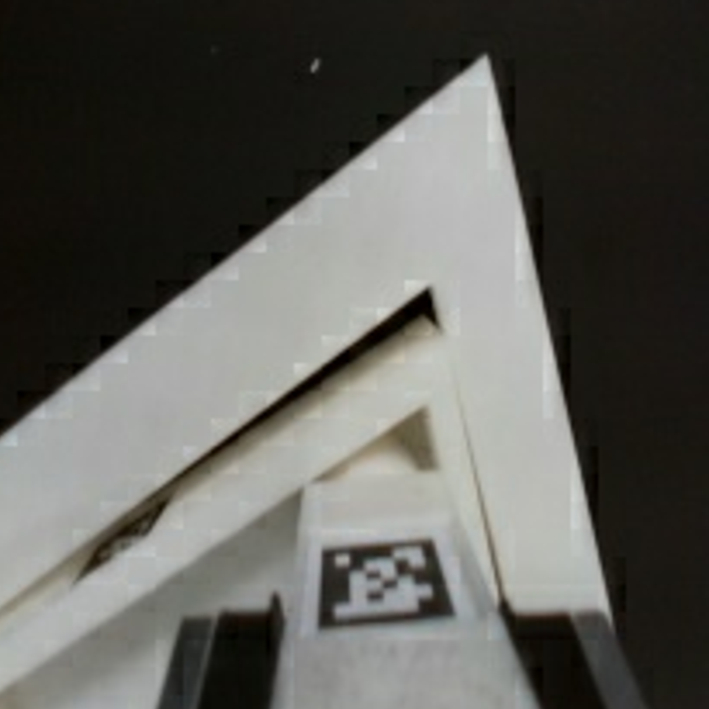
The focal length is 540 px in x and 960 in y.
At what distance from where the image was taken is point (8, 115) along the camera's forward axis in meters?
0.14

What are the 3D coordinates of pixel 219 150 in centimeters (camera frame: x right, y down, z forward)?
(-3.5, -3.0, 14.2)

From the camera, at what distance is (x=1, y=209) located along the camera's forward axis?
0.478 ft

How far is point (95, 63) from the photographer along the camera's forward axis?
14.1 cm

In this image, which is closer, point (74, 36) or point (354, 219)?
point (354, 219)

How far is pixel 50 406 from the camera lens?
0.12 m

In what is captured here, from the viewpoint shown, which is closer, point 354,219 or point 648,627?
point 354,219

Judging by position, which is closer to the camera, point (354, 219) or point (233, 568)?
point (354, 219)

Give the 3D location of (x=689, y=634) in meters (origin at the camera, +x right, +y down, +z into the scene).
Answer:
(0.092, 0.043, 0.149)

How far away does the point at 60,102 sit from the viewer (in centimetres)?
14.2

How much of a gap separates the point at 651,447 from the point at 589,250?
0.113 feet

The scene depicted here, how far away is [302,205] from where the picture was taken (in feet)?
0.38

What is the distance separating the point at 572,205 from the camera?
0.14 metres

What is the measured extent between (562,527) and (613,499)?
37 millimetres

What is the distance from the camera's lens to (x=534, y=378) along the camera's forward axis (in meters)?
0.12

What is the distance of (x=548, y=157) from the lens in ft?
0.46

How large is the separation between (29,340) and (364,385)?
96 mm

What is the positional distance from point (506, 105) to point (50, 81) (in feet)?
0.39

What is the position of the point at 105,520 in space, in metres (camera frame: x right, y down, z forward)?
(-0.056, 0.021, 0.123)

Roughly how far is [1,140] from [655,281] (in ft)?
0.56

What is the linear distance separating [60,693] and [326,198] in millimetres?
113
